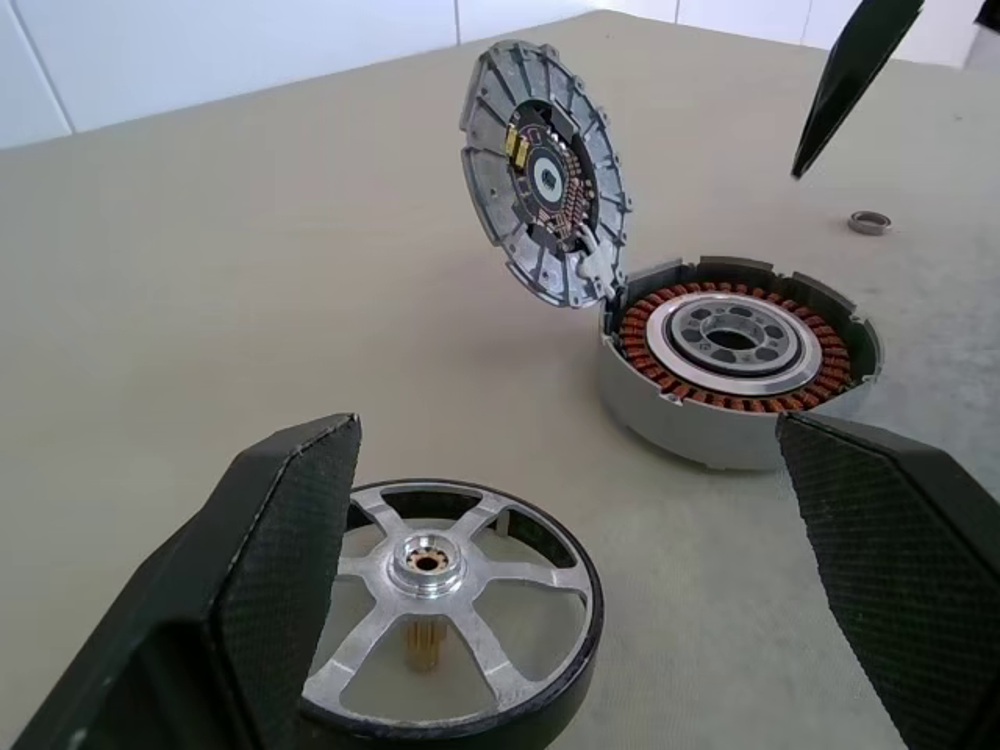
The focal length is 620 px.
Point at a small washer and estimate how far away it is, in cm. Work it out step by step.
Location: (869, 222)
Opposite edges: (847, 223), (891, 223)
Apparent size = 891 - 847 = 44 px
Real size ~ 2.4 cm
Depth = focal length * real size / apparent size = 620 * 2.4 / 44 = 33.8 cm
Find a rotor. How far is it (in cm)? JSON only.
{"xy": [446, 603], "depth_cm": 13.4}
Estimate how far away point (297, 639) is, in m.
0.074
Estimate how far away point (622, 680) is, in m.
0.148
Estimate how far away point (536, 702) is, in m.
0.117
